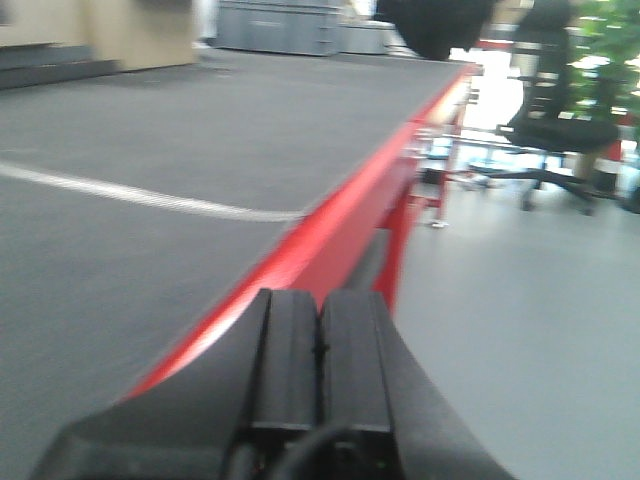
Question: depth of the spot at (41, 181)
Use cm. Tell me briefly.
Answer: Relative to the camera, the spot at (41, 181) sits at a depth of 58.8 cm.

Question: What is the depth value of the spot at (485, 379), in cm? Tell me briefly.
Answer: The spot at (485, 379) lies at roughly 150.1 cm from the camera.

Question: Range to the spot at (538, 378), in cm? Tell me briefly.
Answer: The spot at (538, 378) has a depth from the camera of 151.7 cm.

